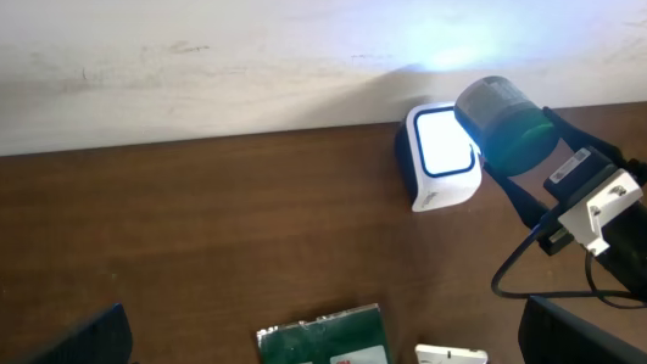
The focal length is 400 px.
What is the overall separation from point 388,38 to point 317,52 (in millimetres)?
77

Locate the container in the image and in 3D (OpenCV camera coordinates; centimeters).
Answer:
[505, 123], at (16.7, -5.4, 36.2)

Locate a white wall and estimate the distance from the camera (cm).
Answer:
(241, 35), 38.7 cm

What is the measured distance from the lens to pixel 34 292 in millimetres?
448

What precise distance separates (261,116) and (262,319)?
0.26 metres

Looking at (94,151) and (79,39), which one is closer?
(79,39)

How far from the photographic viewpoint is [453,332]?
0.48 m

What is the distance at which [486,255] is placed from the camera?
0.53m

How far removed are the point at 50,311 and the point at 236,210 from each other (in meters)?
0.23

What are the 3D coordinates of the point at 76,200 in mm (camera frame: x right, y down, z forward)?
(-310, 23, 495)

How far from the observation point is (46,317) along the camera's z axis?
440 mm

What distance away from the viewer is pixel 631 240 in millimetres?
307

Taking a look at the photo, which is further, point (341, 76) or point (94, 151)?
point (94, 151)

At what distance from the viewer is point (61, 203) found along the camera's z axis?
49.1cm

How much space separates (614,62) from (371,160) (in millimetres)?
364

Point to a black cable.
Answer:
[505, 268]

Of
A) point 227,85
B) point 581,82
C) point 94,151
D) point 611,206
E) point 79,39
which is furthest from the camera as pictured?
point 581,82

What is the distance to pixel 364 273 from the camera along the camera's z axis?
50.0 cm

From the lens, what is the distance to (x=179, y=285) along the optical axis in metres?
0.47

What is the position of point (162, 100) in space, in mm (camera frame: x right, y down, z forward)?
(-187, -95, 461)
